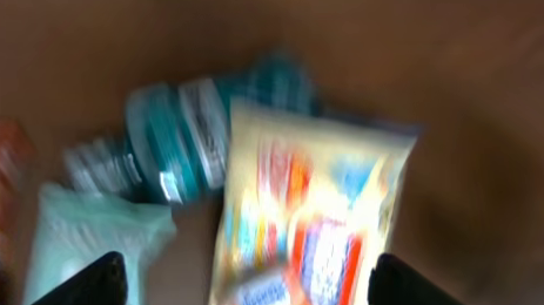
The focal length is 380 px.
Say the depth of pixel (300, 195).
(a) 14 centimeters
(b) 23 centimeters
(b) 23 centimeters
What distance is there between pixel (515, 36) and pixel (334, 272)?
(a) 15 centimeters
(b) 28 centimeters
(b) 28 centimeters
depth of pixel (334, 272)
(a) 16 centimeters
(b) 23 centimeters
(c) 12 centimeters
(b) 23 centimeters
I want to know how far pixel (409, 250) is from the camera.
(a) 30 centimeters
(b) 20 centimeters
(a) 30 centimeters
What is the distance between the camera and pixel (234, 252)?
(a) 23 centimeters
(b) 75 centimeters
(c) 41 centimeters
(a) 23 centimeters
